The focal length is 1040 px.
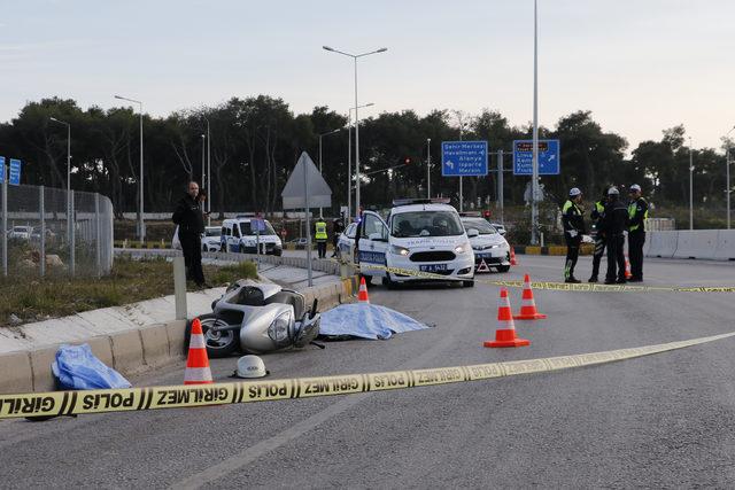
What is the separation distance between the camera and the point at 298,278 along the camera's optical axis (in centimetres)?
2573

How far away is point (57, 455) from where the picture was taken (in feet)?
19.6

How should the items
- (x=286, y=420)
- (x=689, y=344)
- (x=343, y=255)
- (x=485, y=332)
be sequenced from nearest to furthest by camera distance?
(x=286, y=420), (x=689, y=344), (x=485, y=332), (x=343, y=255)

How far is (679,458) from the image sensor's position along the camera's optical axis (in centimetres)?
562

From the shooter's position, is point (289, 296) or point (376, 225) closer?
point (289, 296)

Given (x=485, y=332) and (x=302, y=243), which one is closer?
(x=485, y=332)

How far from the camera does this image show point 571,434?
6.28m

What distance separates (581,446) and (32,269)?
12.0m

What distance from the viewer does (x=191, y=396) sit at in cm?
683

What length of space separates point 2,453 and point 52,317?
5.48 m

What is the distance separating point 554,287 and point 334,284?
393cm

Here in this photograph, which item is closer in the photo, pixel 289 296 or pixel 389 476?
pixel 389 476

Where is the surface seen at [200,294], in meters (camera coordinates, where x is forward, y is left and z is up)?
(16.02, 2.57, -0.76)

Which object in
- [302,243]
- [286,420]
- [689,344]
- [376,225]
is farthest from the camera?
[302,243]

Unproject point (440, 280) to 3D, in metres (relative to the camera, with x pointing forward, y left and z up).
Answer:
(20.94, -1.46, -0.71)

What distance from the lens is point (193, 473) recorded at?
5.40 meters

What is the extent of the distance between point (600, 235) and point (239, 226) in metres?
23.7

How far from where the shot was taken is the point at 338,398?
771cm

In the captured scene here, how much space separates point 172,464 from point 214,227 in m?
44.9

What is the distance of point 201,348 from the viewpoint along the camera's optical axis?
8.12 metres

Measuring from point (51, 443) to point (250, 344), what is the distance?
14.0 ft

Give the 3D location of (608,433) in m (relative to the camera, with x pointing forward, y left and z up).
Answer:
(6.30, -1.45, -1.14)

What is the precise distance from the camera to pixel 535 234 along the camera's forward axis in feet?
155
